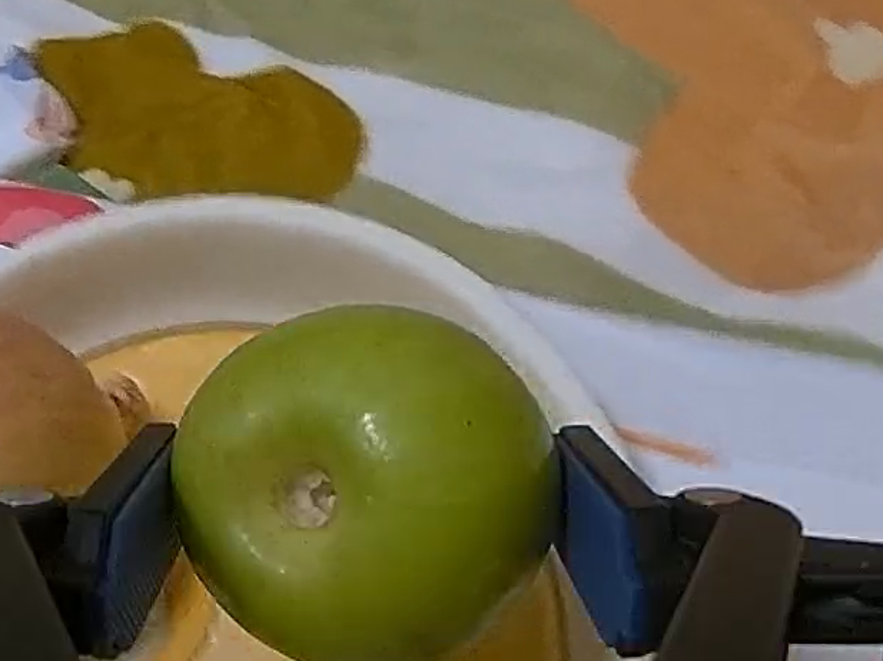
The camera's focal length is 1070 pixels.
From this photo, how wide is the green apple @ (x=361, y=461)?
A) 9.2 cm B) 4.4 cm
B)

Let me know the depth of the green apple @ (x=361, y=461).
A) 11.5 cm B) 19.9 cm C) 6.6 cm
A)

